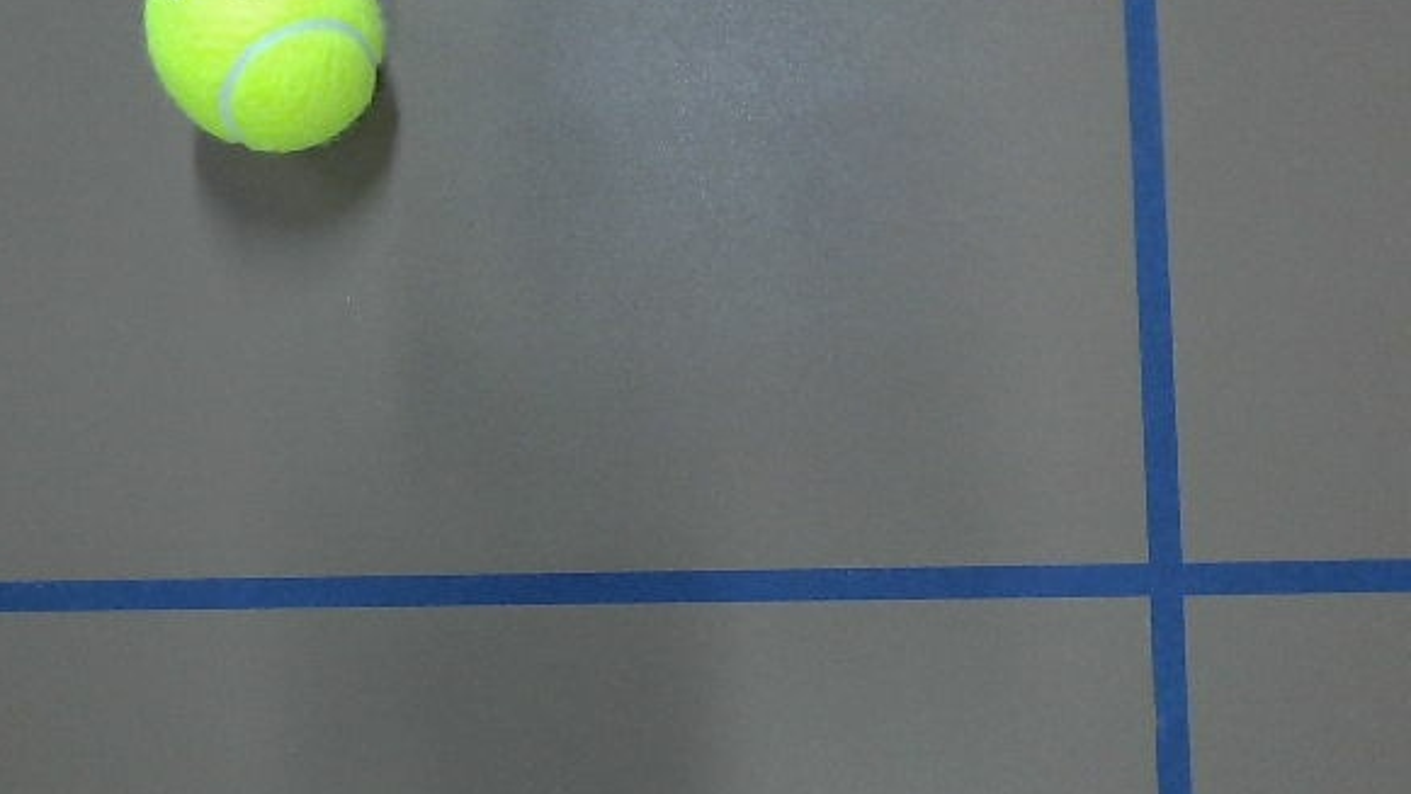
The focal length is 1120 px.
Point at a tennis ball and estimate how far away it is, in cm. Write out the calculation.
Pixel: (263, 25)
Edges: (146, 40), (384, 40)
Apparent size = 384 - 146 = 238 px
True size ≈ 6.8 cm
Distance from the camera = focal length × true size / apparent size = 1120 × 6.8 / 238 = 32.0 cm
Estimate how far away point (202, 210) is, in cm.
37.7
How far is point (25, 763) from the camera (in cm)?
36.9
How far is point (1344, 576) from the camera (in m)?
0.342
